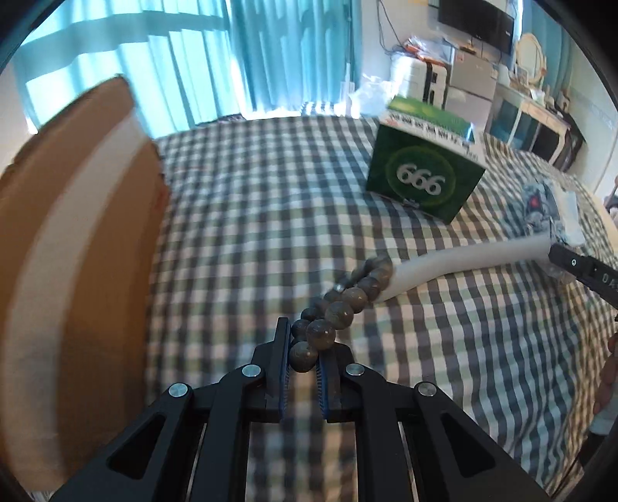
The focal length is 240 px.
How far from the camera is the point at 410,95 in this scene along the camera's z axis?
1.05 metres

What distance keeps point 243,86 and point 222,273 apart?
185.2 centimetres

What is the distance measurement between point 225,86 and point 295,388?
1772mm

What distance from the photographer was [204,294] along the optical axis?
160mm

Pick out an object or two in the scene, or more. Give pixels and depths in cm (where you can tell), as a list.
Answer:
- brown bead bracelet [340,309]
- white foam tube [464,263]: 15.2 cm
- green medicine box [421,182]: 16.5 cm
- brown cardboard box [77,251]

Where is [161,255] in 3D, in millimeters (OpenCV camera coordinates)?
(-121, -8, 183)

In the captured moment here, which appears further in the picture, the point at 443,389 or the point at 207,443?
the point at 443,389

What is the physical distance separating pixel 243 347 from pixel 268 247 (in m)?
0.07

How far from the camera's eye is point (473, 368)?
11.9 centimetres

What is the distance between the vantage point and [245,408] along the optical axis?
0.204 ft

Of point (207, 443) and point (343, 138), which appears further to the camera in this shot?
point (343, 138)

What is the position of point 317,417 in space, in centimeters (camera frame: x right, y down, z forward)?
(1.0, 8.6, 11.4)

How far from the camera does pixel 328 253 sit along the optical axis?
0.17 meters

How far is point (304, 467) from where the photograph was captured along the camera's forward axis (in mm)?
98

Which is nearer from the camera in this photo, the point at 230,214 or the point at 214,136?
the point at 230,214

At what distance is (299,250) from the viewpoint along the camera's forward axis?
173mm

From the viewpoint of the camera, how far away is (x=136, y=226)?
0.14m

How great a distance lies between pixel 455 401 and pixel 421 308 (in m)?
0.07
